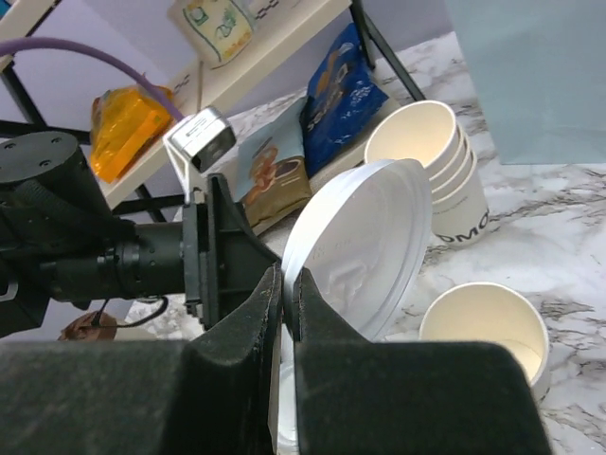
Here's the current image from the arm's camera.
Please report the distance between the lens and the round white plastic lid at pixel (365,242). In m, please. Number only.

0.16

Is it the surface at (40,221) or the surface at (124,51) that's closer to the camera?

surface at (40,221)

Please compute the straight-line distance between the surface at (40,221) and the round white plastic lid at pixel (365,242). In m, please. Number only.

0.19

how far the surface at (124,51) from the surface at (111,45)
In m, please. Number only.

0.03

which is nearer, the surface at (562,396) or the surface at (98,81)

surface at (562,396)

Tell me the distance from the camera to the surface at (59,56). In m, please. Number only.

0.76

What distance separates the surface at (326,336) from the camera? In m, please. Number only.

0.08

What's the length of the vector from the surface at (326,336) to the surface at (562,396)? In m, please. Number only.

0.33

